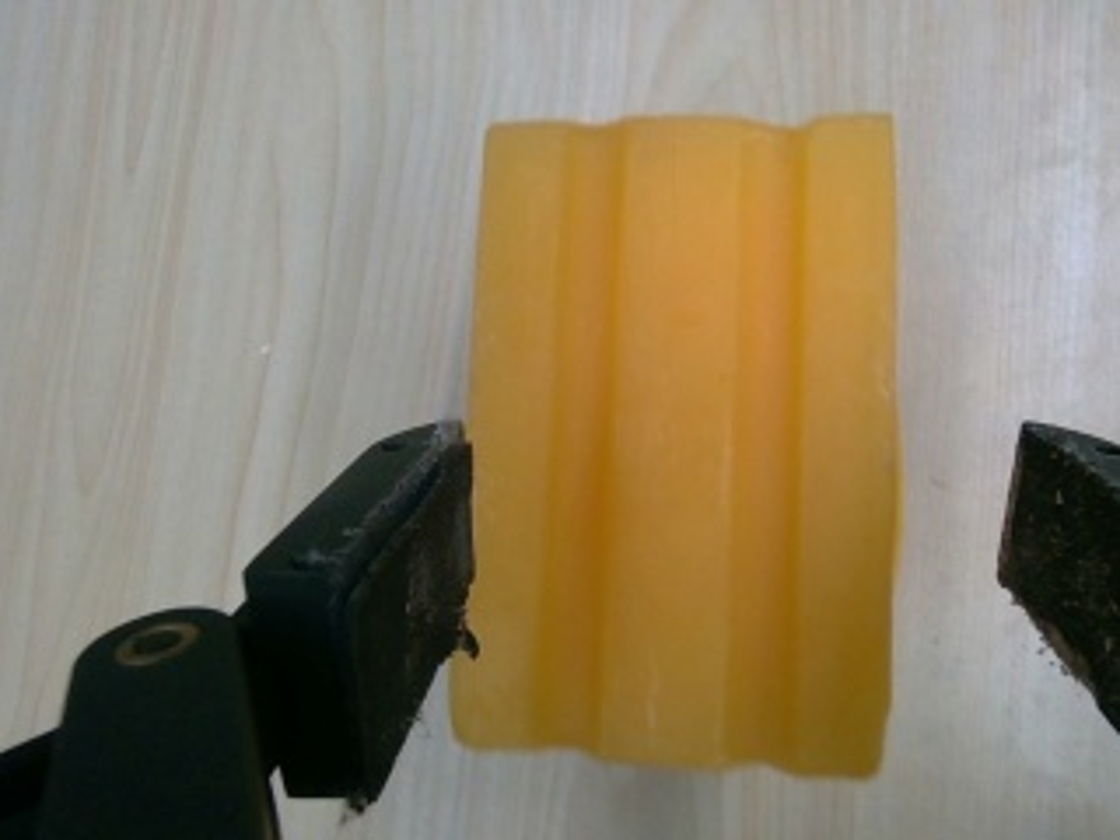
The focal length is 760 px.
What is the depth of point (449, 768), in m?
0.207
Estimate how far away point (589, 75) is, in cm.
22.3
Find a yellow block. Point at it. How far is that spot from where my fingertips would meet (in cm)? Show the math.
Where the fingertips would meet: at (737, 470), depth: about 11.4 cm
Yellow block: at (684, 432), depth: about 12.0 cm
Forward = object depth - fingertip depth = 12.0 - 11.4 = 0.6 cm
Right of the fingertips: about -0.8 cm
Down from the fingertips: about -0.6 cm
Straight-line distance = sqrt(forward^2 + right^2 + down^2) = sqrt(0.6^2 + (-0.8)^2 + (-0.6)^2) = 1.2 cm
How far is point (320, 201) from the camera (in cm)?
22.8
